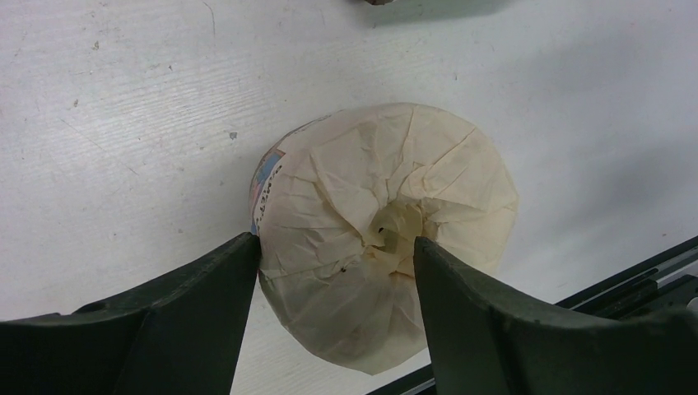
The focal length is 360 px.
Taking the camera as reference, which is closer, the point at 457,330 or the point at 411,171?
the point at 457,330

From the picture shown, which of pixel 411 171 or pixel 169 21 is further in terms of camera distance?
pixel 169 21

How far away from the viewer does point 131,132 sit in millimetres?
209

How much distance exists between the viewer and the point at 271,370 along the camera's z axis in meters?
0.259

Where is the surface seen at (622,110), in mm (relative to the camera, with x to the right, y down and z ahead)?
(250, -83, 318)

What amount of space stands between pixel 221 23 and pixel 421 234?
173 mm

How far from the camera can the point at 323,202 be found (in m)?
0.131

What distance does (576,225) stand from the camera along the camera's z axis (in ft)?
1.065

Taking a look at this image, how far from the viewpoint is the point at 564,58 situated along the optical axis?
291 millimetres

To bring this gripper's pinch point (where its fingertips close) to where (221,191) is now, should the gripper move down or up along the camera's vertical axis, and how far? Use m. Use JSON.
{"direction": "up", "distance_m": 0.024}

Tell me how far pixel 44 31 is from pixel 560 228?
1.295 ft

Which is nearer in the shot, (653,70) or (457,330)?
(457,330)

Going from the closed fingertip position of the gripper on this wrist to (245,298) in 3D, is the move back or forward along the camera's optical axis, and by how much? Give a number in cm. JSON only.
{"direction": "back", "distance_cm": 2.1}

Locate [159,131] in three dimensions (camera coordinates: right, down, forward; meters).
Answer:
(-0.113, -0.043, 0.213)

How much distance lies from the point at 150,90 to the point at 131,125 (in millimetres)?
23

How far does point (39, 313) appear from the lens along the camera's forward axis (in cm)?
20.9

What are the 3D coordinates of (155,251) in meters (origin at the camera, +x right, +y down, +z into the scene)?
(-0.120, 0.031, 0.223)

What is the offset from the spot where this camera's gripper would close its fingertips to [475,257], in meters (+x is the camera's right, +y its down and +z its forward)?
(0.061, 0.007, 0.004)

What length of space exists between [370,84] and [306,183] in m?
0.142

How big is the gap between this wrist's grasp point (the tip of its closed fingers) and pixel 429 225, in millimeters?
40

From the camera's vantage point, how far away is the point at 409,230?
0.154 meters

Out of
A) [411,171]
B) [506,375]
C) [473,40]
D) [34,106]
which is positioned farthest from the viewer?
[473,40]

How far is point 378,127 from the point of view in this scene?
136 mm

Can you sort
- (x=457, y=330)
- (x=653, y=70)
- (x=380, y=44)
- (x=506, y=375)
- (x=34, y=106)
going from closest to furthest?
(x=506, y=375) → (x=457, y=330) → (x=34, y=106) → (x=380, y=44) → (x=653, y=70)

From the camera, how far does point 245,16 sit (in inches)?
8.54

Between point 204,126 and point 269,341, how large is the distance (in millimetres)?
154

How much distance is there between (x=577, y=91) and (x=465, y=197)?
9.16 inches
